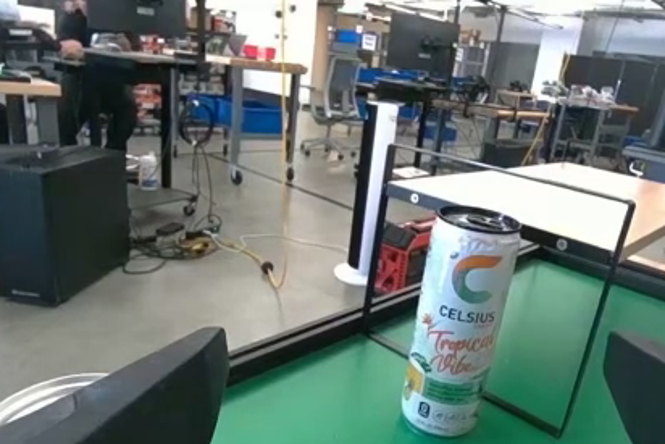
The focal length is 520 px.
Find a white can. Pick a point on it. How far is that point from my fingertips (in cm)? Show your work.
Where the fingertips would meet: at (419, 351), depth ≈ 11.0 cm
White can: at (454, 344), depth ≈ 34.0 cm
Ahead = object depth - fingertip depth = 34.0 - 11.0 = 23.0 cm
Right of the fingertips ≈ 4.4 cm
Down from the fingertips ≈ 3.6 cm
Distance = √(ahead² + right² + down²) = √(23.0² + 4.4² + 3.6²) = 23.7 cm
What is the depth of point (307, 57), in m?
4.128
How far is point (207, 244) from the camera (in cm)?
272.3
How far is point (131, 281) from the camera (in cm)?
231.1
